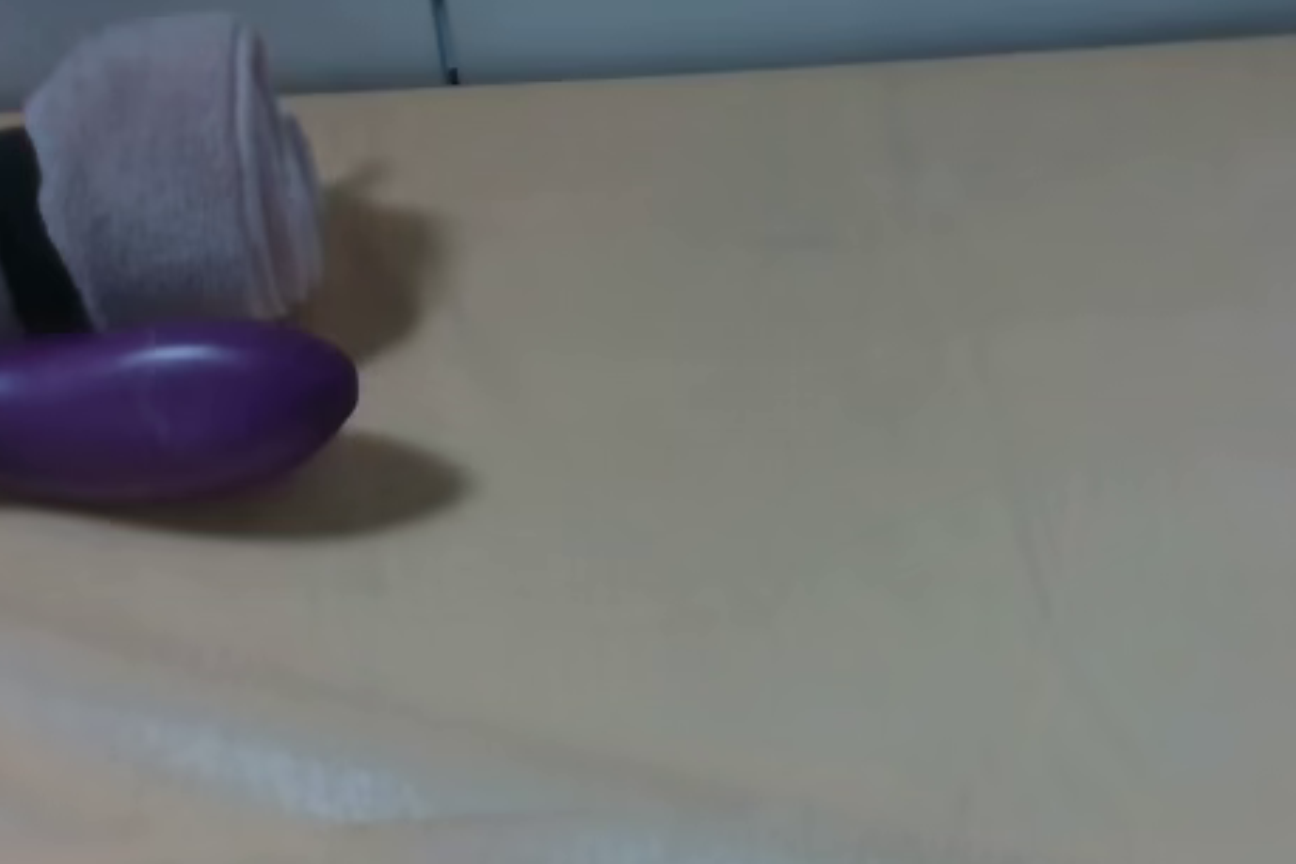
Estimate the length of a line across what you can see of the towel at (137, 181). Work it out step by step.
Actual size ~ 7.9 cm
Edge pixels: (41, 198), (308, 152)
Size in the image = sqrt((308 - 41)**2 + (198 - 152)**2) = 271 px
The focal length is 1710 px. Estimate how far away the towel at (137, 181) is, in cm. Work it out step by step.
Depth = focal length * actual size / size in the image = 1710 * 7.9 / 271 = 49.8 cm
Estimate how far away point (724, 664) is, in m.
0.484
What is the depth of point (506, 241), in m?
0.618
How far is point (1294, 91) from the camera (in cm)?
68.0
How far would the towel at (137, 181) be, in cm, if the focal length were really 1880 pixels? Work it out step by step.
Depth = focal length * actual size / size in the image = 1880 * 7.9 / 271 = 54.8 cm
